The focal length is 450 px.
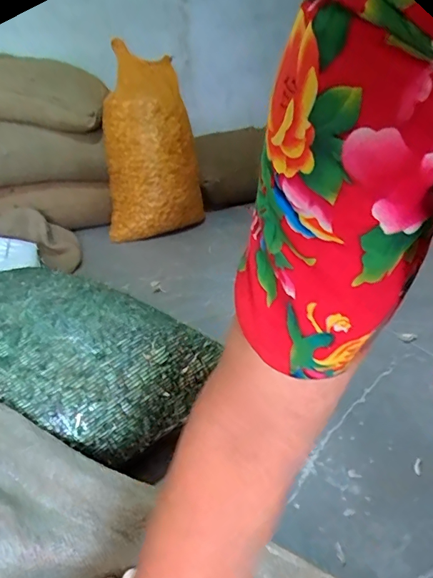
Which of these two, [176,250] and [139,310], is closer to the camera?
[139,310]

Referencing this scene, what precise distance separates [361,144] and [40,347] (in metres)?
0.482

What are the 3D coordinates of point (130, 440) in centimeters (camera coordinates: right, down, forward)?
(-10.9, 19.2, 57.2)

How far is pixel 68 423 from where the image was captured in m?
0.527

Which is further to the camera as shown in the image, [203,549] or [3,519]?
[3,519]

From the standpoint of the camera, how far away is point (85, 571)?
0.473 metres

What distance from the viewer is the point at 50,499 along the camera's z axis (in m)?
0.486

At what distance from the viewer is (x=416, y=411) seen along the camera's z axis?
0.688 m

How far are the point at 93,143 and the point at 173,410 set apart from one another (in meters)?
0.929

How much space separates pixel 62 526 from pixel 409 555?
0.377 metres

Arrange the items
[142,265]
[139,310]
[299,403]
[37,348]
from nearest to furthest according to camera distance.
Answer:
[299,403]
[37,348]
[139,310]
[142,265]

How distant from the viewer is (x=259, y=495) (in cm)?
30.4

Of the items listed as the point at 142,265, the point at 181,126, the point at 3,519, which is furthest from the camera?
the point at 181,126

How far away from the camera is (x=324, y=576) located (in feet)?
1.455

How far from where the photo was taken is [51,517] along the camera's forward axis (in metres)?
0.481

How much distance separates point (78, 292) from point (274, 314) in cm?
46.1

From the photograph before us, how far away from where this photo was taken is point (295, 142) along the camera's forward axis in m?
0.216

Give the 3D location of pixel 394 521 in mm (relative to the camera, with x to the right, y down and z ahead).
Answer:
(210, 273, 530)

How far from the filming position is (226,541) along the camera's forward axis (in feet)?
0.963

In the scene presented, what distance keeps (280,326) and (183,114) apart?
1249 millimetres

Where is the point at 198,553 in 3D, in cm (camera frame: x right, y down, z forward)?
(-1.1, 16.9, 28.8)

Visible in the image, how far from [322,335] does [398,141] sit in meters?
0.109

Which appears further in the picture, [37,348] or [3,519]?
[37,348]
